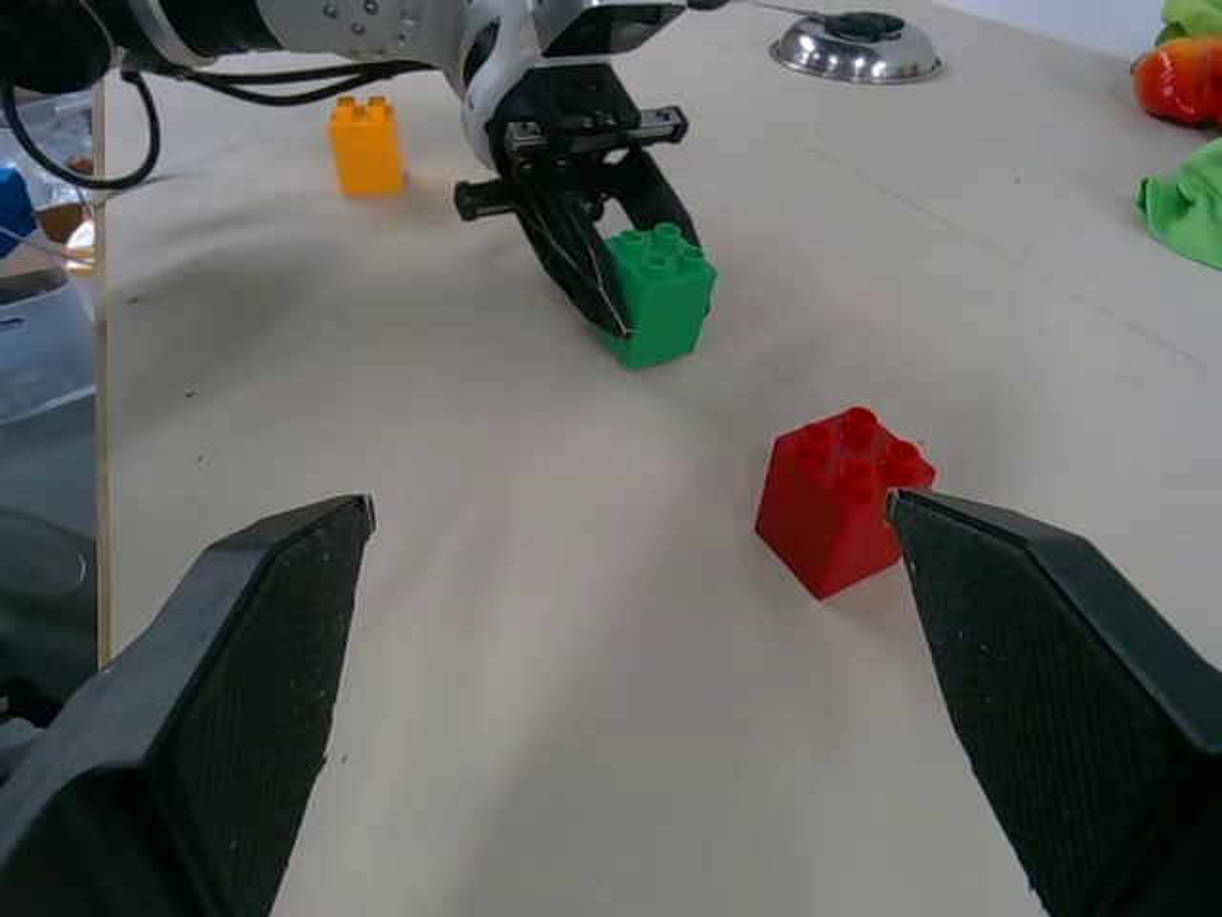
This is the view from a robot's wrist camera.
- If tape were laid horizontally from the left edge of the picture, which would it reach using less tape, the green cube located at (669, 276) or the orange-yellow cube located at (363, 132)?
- the orange-yellow cube
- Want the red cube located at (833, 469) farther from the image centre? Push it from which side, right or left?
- left
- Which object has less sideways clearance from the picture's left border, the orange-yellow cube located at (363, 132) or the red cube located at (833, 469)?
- the orange-yellow cube
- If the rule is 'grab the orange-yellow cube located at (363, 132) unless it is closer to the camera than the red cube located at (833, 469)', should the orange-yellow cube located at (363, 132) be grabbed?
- yes
